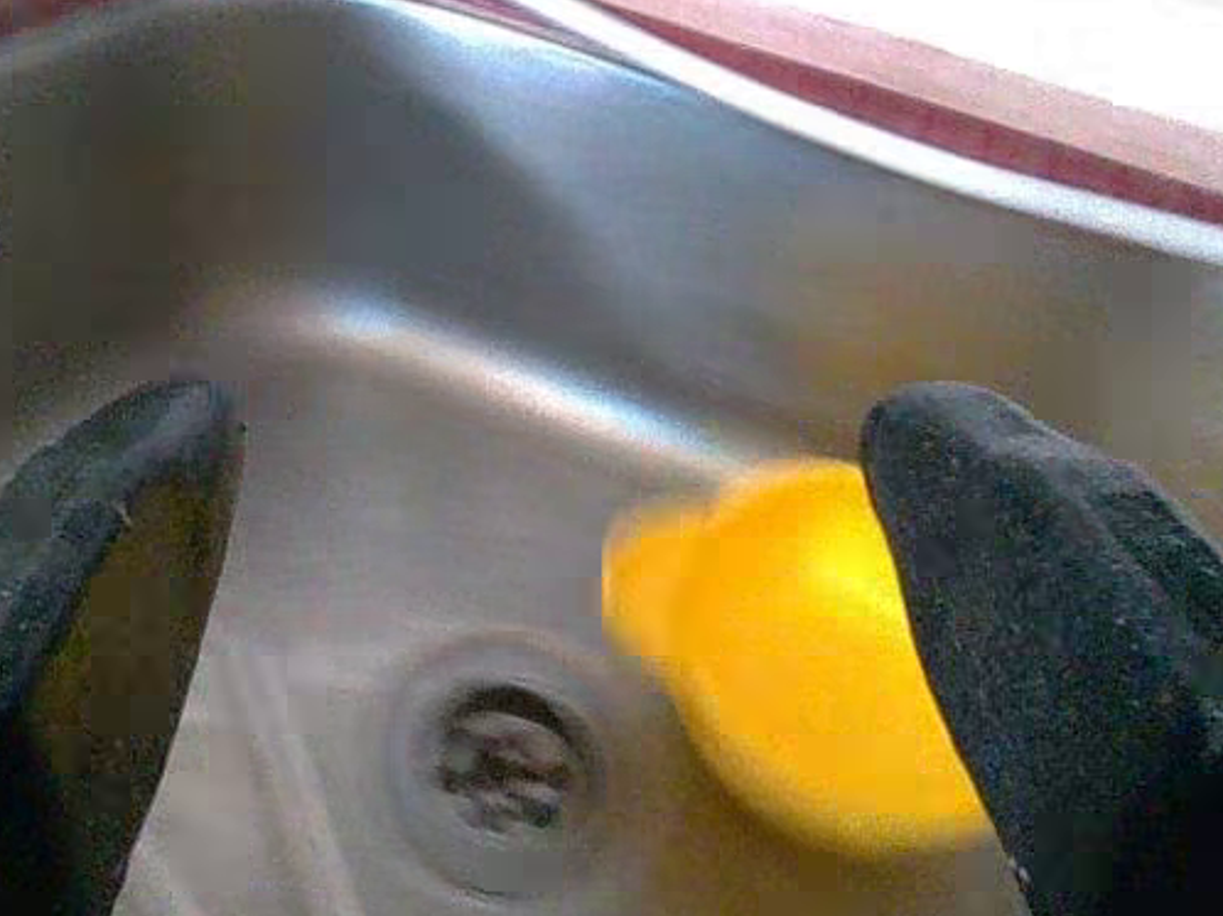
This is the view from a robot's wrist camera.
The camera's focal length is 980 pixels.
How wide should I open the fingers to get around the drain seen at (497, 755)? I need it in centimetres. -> 6.4cm
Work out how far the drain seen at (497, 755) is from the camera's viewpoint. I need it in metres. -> 0.288m
